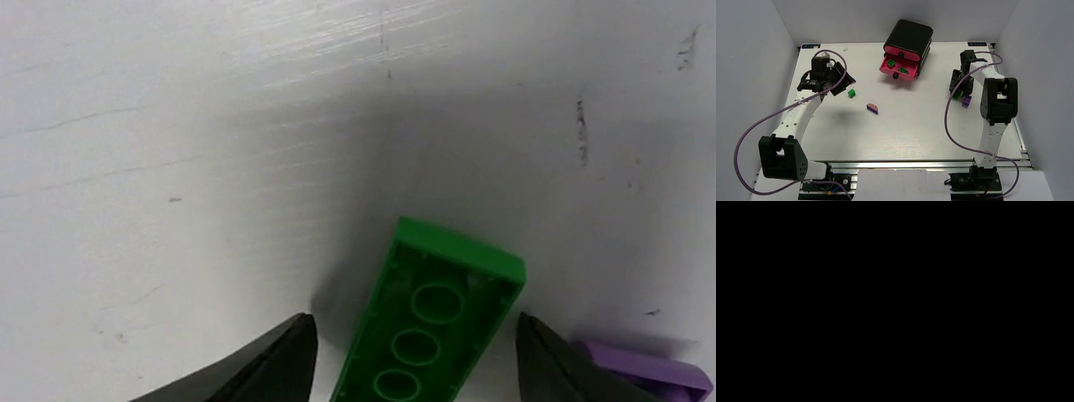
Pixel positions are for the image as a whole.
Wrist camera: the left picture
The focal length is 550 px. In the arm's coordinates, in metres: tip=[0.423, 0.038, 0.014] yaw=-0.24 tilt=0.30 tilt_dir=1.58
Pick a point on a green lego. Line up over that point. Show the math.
Green lego: at (427, 347)
Spot straight below the gripper: (415, 329)
Offset right in the picture ≈ 0.004 m
Offset up in the picture ≈ 0.001 m
Picture right, in the arm's axes = (cos(yaw), sin(yaw)) = (cos(-0.24), sin(-0.24)) = (0.971, -0.238)
Picture up, in the arm's axes = (-sin(yaw), cos(yaw)) = (0.238, 0.971)
Move = offset right · picture right + offset up · picture up = 0.004 · (0.971, -0.238) + 0.001 · (0.238, 0.971) = (0.004, 0.000) m
Goal = tip + move = (0.423, 0.038) + (0.004, 0.000) = (0.427, 0.038) m
Distance to move = √(0.004² + 0.000²) = 0.004 m
Lined up to begin with (within 0.02 m)? 0.004 < 0.02, so yes
